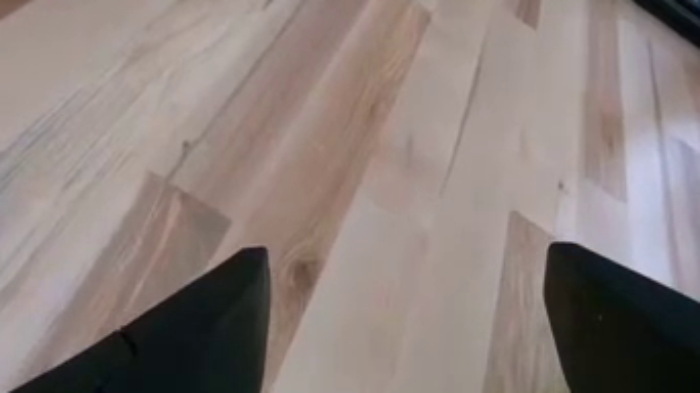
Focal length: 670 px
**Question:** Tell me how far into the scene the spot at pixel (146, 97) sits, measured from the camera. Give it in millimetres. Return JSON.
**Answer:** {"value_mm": 297}

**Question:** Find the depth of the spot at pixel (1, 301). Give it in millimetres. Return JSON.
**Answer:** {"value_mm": 217}

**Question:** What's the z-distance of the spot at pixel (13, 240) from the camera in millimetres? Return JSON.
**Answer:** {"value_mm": 231}

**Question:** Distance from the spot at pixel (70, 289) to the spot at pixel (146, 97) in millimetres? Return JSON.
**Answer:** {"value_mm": 102}

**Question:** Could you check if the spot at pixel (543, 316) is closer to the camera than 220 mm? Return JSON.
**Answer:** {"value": false}

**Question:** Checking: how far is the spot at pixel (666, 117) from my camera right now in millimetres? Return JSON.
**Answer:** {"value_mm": 579}

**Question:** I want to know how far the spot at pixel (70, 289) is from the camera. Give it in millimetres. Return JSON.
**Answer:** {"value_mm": 231}

